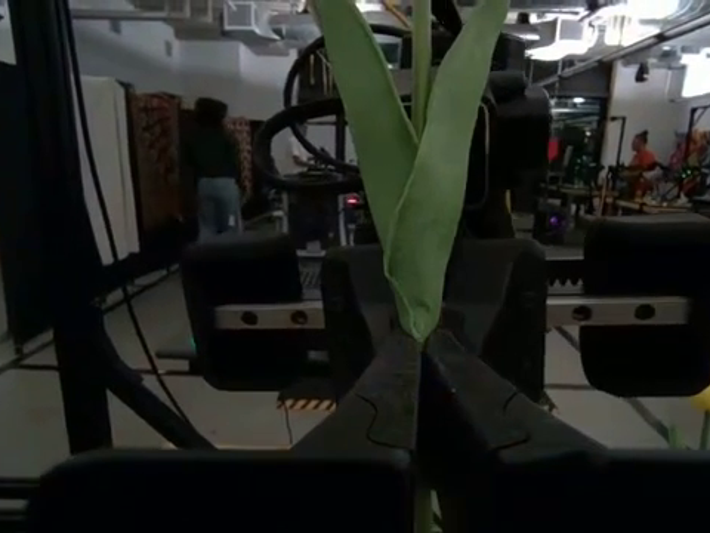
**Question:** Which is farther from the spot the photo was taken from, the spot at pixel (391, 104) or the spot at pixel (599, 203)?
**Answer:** The spot at pixel (599, 203).

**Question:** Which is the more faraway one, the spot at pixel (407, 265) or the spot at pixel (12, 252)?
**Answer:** The spot at pixel (12, 252).

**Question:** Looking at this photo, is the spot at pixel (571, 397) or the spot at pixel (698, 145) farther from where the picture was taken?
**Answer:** The spot at pixel (698, 145).

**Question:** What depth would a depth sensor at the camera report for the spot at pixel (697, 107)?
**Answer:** Approximately 4.63m.

